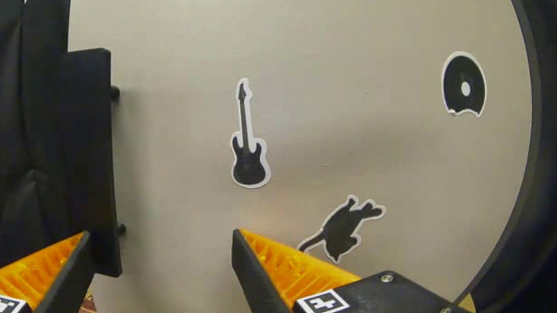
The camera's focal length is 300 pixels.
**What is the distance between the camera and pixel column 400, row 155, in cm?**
14.7 cm from the camera.

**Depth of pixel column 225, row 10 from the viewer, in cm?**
Around 13.5 cm.

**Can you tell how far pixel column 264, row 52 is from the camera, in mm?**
Close to 139 mm.

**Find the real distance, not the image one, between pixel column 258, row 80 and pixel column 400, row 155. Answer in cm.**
That's roughly 8.9 cm.

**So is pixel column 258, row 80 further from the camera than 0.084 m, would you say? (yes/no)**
Yes.

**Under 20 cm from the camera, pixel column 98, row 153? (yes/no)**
Yes.

